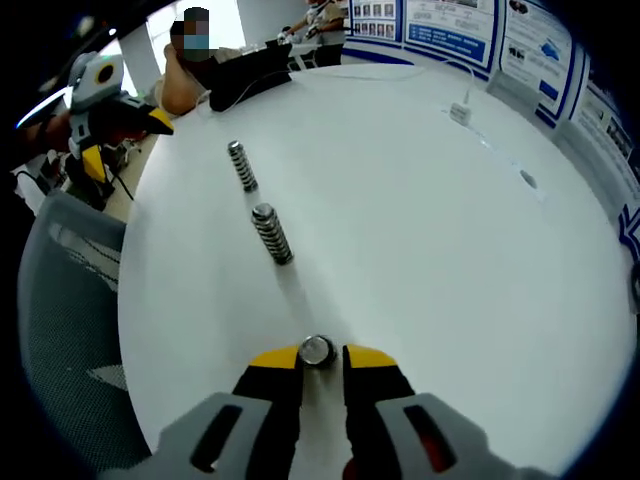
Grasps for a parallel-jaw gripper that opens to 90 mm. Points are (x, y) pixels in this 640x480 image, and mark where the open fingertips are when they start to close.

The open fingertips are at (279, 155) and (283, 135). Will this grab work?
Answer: No

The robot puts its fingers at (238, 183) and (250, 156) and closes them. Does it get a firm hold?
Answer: Yes

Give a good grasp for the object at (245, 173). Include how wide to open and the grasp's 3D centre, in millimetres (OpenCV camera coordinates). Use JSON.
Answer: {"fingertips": [[228, 186], [258, 154]], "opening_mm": 50, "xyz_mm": [-78, -76, 185]}

